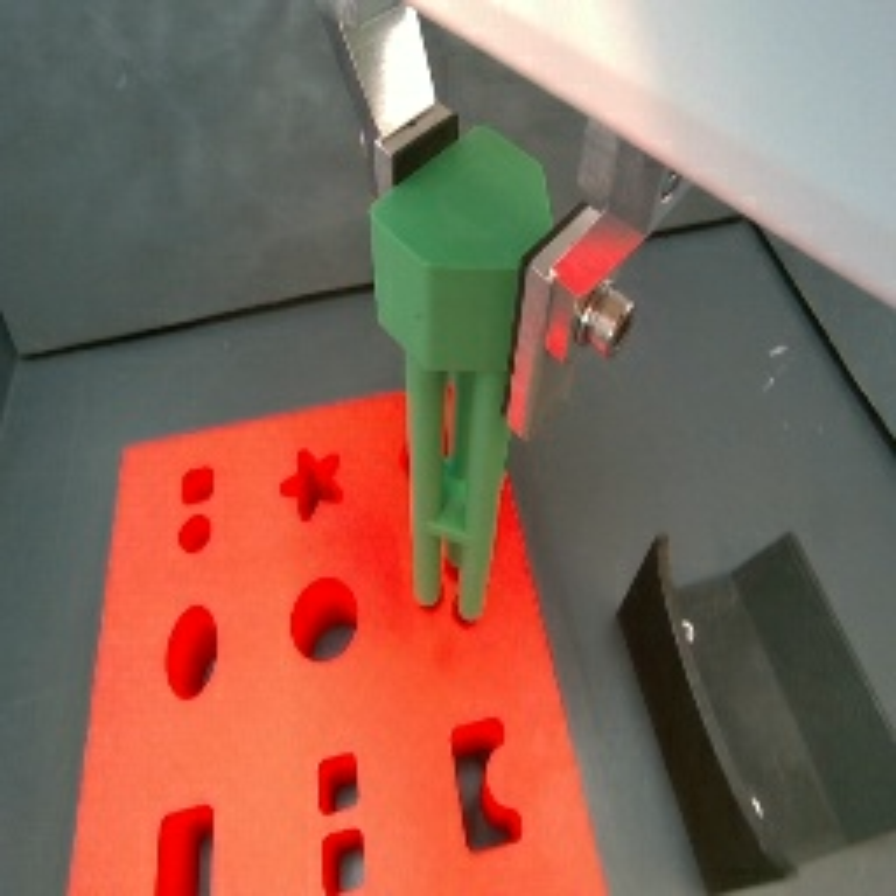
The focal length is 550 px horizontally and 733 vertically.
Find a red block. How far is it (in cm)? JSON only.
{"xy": [215, 719], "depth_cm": 26.8}
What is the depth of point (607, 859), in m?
0.28
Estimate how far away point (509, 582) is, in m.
0.30
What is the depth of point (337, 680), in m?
0.28
